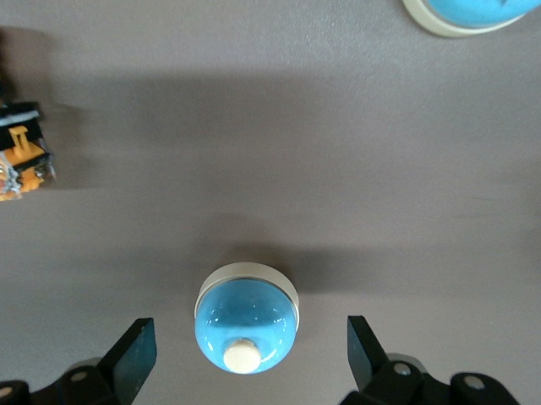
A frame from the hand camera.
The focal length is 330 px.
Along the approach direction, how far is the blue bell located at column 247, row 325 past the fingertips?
0.5 centimetres
